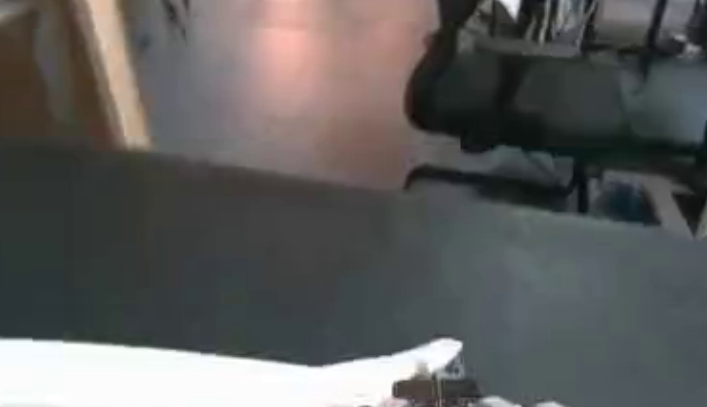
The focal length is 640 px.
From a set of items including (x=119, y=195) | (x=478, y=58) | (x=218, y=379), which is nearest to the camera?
(x=218, y=379)

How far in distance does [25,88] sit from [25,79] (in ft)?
0.059

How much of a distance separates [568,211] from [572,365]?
162.4 cm

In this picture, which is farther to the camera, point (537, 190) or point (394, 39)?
point (394, 39)

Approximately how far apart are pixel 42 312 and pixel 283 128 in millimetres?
2136

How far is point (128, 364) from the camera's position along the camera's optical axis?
0.330 meters

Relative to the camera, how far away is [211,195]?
48.7 cm

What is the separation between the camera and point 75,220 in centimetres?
45.8

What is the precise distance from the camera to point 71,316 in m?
0.377

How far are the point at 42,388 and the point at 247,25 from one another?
3424 mm

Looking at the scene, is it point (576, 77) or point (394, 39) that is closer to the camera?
point (576, 77)

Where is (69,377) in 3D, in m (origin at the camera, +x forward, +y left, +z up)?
(0.319, 0.140, -0.086)

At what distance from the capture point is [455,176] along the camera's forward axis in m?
2.073

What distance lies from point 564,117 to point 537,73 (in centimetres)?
17.0

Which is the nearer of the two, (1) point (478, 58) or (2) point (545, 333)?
(2) point (545, 333)

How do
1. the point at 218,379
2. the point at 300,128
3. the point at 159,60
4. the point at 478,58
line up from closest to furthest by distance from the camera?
the point at 218,379 < the point at 478,58 < the point at 300,128 < the point at 159,60

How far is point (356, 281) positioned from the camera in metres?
0.405

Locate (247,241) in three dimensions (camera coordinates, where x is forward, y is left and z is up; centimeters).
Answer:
(44.0, 7.1, -2.7)

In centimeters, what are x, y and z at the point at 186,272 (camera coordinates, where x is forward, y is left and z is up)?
(41.1, 10.5, -4.4)

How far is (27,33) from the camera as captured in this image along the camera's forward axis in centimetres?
115.3

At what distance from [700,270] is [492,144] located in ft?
3.337

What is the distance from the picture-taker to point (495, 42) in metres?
1.288

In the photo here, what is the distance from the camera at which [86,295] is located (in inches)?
15.48
